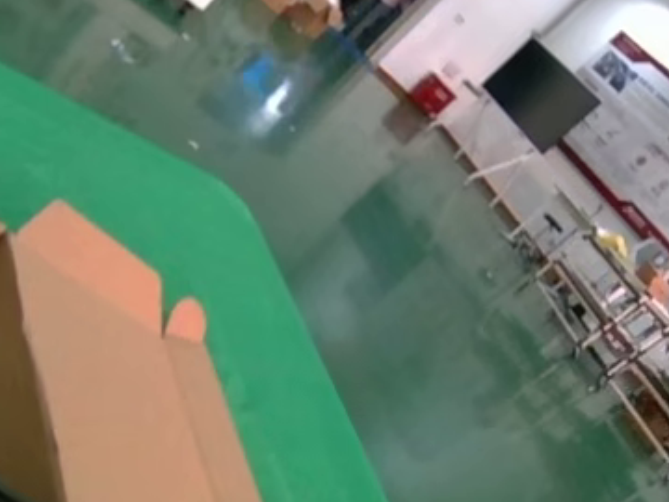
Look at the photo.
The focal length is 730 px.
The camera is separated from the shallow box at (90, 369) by 48 centimetres.
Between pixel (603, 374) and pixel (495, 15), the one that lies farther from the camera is pixel (495, 15).
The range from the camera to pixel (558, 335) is 516 centimetres.
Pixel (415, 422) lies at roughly 274 centimetres from the camera.
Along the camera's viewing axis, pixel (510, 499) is 280 centimetres out.
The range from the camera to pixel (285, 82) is 520 centimetres.
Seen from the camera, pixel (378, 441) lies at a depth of 246 centimetres.
